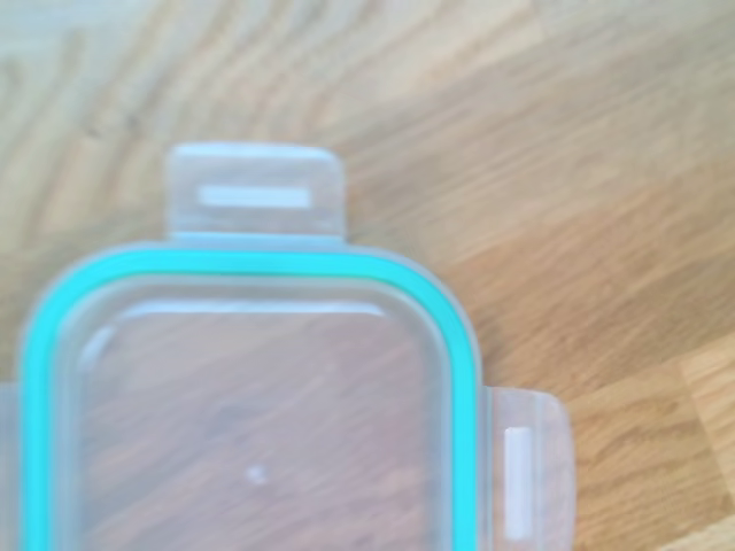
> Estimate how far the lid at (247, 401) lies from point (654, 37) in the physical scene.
16.5 centimetres
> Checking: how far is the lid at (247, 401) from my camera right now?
20.2 centimetres
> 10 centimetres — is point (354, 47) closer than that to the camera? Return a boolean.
False
